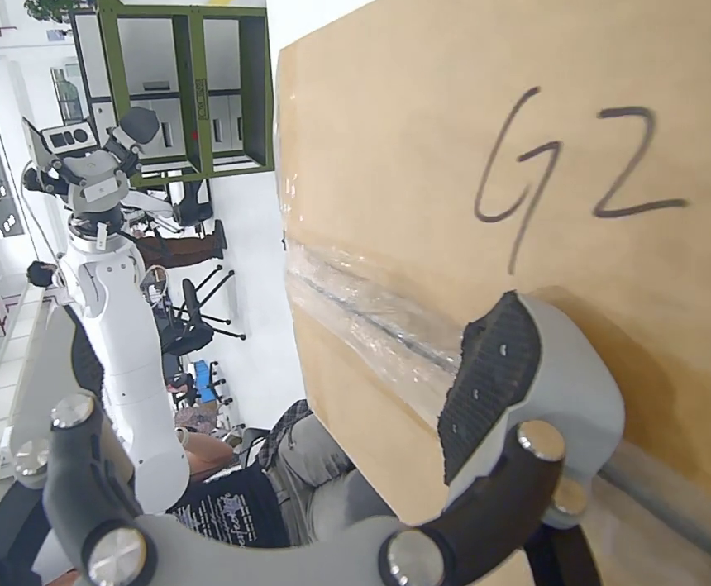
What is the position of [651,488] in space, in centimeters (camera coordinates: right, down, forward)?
(6.3, 4.2, 9.0)

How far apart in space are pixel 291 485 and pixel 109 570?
1.078 metres

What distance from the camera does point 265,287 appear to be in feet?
8.846

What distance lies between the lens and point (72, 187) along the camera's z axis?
0.377m

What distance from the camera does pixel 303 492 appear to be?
1.004 metres

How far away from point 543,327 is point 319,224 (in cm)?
12.3

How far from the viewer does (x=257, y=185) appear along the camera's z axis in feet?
8.026

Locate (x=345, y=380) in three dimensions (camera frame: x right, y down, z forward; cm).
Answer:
(-0.7, 4.9, 21.9)

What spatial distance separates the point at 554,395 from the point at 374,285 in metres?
0.092

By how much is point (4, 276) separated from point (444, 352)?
740.3 centimetres

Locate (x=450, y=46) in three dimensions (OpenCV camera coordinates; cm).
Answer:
(2.5, -6.5, 10.7)

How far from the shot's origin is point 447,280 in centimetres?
12.9

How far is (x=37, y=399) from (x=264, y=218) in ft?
8.217

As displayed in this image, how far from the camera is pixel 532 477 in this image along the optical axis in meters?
0.070

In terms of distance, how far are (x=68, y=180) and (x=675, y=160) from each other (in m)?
0.477

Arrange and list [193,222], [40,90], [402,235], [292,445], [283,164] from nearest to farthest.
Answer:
[402,235] → [283,164] → [292,445] → [193,222] → [40,90]

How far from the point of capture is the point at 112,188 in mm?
416

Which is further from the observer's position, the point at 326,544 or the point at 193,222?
the point at 193,222

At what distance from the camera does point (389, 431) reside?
19.4 cm

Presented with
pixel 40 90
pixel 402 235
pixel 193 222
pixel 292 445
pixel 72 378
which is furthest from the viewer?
pixel 40 90

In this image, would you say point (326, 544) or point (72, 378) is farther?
point (72, 378)

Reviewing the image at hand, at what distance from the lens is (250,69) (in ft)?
5.412

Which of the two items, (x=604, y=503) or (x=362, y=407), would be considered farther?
(x=362, y=407)
